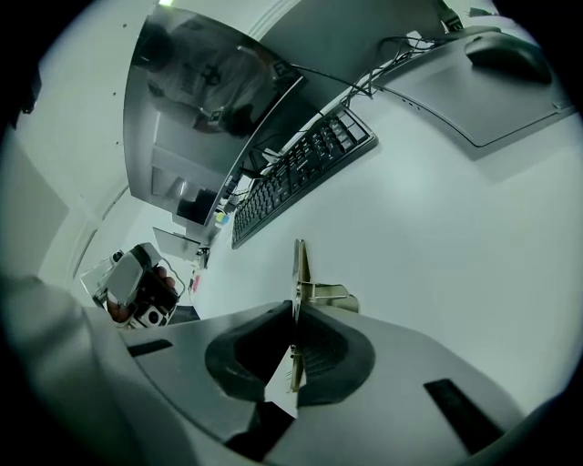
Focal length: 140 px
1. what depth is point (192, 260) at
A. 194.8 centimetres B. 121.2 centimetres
B.
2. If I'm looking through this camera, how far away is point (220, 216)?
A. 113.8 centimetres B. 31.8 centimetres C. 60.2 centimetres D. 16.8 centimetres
C.
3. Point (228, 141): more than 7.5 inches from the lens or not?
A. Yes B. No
A.
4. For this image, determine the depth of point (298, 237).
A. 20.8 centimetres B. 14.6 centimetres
A.
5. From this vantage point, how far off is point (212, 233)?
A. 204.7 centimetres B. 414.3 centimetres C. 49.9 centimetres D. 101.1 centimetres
D.
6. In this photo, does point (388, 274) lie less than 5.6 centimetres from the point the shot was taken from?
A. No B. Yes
A.
